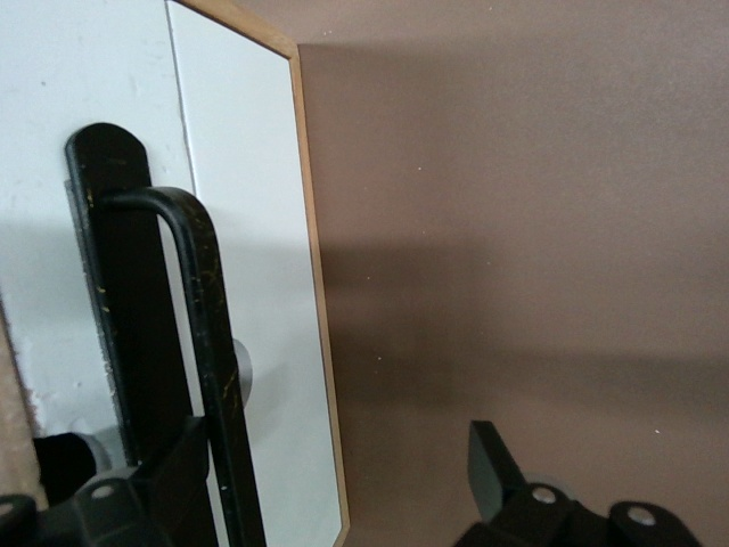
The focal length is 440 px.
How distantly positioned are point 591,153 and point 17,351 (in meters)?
0.258

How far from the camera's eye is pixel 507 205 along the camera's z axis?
254 millimetres

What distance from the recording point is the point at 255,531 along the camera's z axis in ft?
0.529

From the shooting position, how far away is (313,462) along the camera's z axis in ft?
0.931

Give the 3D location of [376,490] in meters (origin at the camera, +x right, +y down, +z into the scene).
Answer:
(0.006, 0.156, 0.324)

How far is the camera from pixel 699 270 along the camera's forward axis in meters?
0.229

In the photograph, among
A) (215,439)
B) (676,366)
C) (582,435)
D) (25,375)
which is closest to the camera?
(25,375)

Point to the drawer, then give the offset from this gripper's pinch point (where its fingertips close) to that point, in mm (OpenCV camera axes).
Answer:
(246,285), offset (-50, -59, 55)

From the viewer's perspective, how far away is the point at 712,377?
9.36 inches

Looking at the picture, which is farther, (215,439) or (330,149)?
(330,149)

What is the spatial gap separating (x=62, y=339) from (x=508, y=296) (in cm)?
22.1

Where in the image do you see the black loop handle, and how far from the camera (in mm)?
[211, 342], 140 mm

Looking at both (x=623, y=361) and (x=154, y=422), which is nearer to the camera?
(x=154, y=422)

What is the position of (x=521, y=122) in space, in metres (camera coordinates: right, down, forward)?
(0.084, -0.086, 0.243)

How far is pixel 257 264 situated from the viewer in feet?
0.751

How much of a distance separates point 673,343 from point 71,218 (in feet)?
0.933

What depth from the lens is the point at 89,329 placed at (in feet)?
0.449

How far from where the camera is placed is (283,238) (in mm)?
254

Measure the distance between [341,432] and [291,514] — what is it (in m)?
0.078
